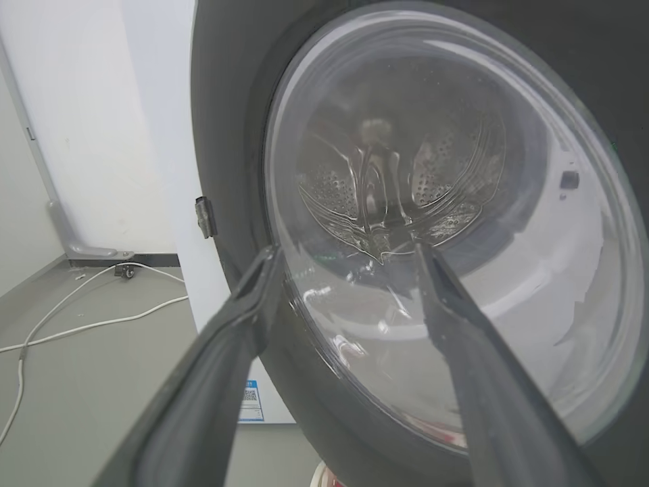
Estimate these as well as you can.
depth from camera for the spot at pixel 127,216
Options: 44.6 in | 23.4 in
44.6 in
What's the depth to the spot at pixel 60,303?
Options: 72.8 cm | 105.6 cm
105.6 cm
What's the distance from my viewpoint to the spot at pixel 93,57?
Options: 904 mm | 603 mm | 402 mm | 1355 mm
904 mm
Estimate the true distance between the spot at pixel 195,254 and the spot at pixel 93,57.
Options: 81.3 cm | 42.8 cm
81.3 cm
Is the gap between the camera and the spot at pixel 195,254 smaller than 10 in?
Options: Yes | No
No
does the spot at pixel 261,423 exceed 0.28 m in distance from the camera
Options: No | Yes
Yes
